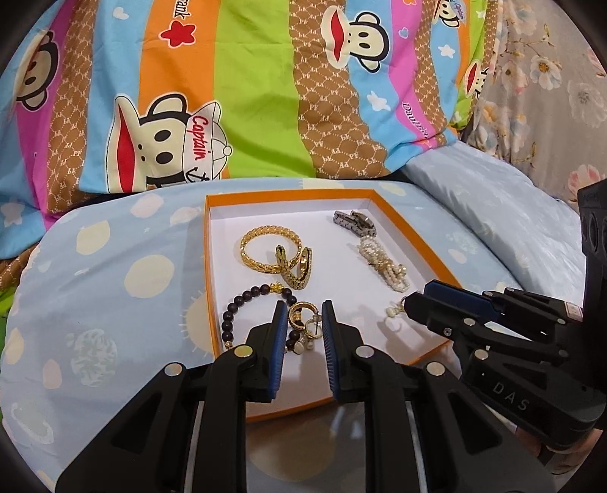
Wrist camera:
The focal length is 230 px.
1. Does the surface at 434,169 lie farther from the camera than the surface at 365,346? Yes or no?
yes
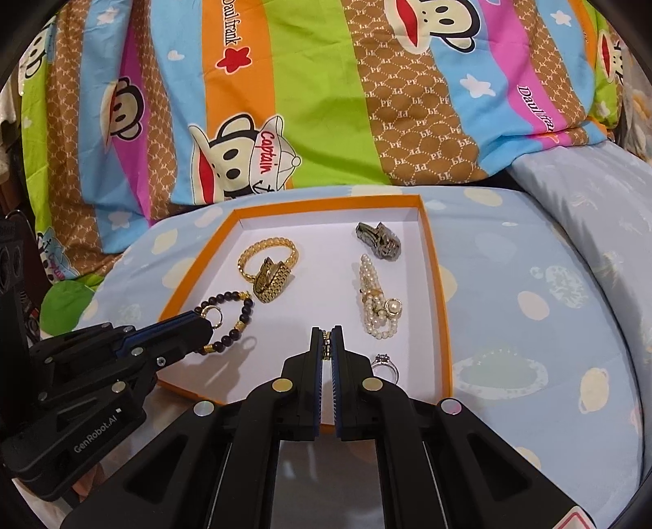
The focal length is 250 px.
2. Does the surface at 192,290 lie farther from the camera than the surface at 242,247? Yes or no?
no
